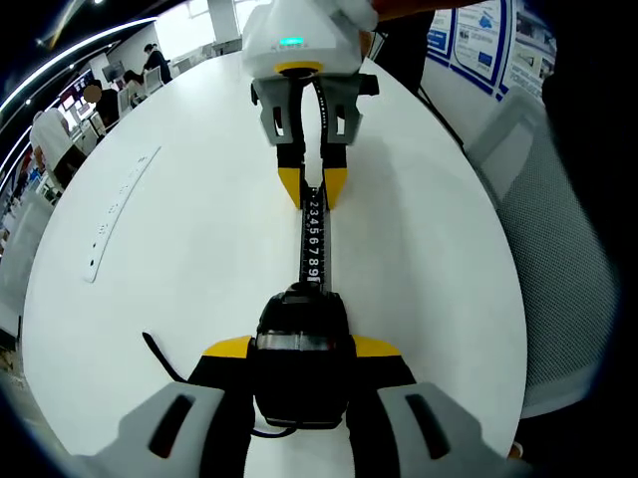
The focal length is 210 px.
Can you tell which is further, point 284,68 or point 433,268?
point 433,268

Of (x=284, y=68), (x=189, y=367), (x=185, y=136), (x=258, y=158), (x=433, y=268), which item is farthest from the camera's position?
(x=185, y=136)

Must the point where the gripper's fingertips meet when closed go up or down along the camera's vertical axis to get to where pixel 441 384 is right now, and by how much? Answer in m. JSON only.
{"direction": "down", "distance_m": 0.063}

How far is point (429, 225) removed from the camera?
0.20 m

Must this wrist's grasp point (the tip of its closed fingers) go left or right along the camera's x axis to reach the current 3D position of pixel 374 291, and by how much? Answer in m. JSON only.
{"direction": "right", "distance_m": 0.051}

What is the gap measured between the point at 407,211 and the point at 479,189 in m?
0.15

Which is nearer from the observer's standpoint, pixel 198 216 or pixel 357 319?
pixel 357 319

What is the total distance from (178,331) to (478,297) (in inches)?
11.43

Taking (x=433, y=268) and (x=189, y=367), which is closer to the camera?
(x=189, y=367)

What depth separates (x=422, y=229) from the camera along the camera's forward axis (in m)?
0.20

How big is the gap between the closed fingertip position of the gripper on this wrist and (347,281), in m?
0.07

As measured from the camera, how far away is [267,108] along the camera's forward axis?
0.487 ft

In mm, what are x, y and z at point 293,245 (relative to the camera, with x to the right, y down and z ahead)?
(-15, 3, 193)

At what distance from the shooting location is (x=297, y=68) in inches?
3.63

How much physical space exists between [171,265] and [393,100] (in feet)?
1.67

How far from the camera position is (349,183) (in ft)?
0.76

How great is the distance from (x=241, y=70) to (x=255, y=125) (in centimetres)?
57.9

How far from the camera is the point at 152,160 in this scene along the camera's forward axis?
11.63 inches

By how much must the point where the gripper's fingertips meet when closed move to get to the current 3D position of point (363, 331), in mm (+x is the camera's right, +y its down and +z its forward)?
(39, 12, 38)

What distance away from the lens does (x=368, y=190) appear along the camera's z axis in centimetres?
22.4

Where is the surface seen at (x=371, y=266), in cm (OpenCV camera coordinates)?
(5.4, 2.1, 18.0)

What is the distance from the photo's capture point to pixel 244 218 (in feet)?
0.69

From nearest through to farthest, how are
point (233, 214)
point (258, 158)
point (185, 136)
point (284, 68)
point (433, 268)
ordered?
point (284, 68) < point (433, 268) < point (233, 214) < point (258, 158) < point (185, 136)

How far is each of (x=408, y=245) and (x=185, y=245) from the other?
8.99 inches

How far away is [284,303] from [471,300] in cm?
18.3

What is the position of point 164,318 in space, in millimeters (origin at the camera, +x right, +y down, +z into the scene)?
(-140, 74, 159)

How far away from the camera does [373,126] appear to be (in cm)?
29.5
